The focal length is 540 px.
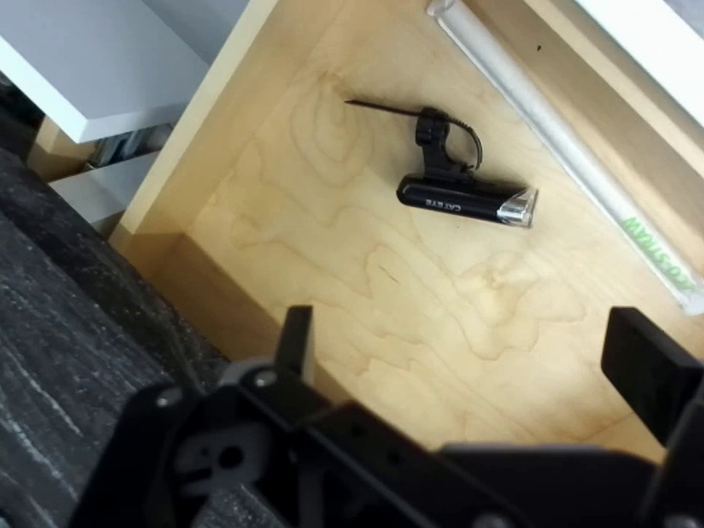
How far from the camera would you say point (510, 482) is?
88mm

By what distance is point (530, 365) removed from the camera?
390 millimetres

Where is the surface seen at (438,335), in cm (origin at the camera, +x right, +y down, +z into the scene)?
(6.6, 5.4, 40.6)

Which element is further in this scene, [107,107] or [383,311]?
[383,311]

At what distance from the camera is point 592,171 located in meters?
0.32

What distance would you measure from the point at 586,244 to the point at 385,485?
0.995ft

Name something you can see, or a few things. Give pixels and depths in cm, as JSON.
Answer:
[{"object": "wrapped straw", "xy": [571, 152], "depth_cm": 31.6}]

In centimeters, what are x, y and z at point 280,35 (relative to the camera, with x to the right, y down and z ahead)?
(-4.1, -13.3, 31.3)

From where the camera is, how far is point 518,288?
36.9 centimetres

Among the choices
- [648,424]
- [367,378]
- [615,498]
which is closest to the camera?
[615,498]

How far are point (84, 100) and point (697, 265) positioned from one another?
1.259 ft

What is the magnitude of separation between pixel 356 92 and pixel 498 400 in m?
0.25

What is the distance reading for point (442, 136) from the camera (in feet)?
1.08

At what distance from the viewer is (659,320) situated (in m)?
0.34

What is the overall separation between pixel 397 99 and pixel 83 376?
259mm

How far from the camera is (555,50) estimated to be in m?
0.30

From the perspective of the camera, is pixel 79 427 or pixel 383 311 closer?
pixel 79 427

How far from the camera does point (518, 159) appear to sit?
0.34 m
